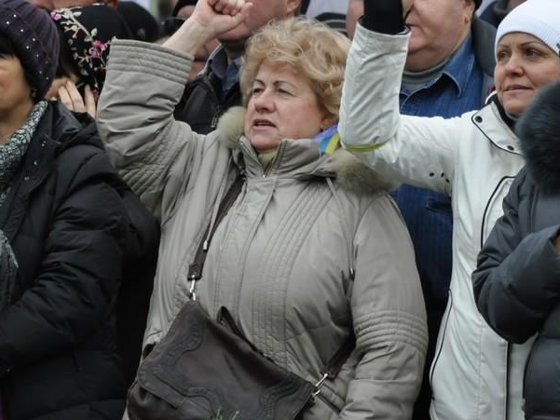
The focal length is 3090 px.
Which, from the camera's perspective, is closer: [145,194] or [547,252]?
[547,252]

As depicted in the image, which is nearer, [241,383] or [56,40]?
[241,383]

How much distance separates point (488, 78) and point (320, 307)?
1.58 m

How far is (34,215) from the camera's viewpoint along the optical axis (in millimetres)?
9928

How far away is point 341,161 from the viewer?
9.67 m

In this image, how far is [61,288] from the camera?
9710 mm

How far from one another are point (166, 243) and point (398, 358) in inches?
42.0

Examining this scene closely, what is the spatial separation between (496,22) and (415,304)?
4.56 meters

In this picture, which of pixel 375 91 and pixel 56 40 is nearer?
pixel 375 91

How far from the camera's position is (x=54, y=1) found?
13423 millimetres

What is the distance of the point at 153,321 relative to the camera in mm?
9737

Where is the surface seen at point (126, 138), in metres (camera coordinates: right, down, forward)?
(-0.49, -0.23, 9.85)

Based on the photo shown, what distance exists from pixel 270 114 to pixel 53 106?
0.93 metres

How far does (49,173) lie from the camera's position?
395 inches

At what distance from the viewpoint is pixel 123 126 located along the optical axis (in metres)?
9.84

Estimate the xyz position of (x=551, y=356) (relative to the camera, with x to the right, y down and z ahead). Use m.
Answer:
(0.72, 0.39, 8.17)

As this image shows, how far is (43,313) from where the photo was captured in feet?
31.6

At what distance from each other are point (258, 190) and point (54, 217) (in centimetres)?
71

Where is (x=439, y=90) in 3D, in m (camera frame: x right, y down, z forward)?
(0.54, -0.41, 10.54)

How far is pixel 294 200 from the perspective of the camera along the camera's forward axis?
31.6ft

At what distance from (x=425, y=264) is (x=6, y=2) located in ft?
5.56
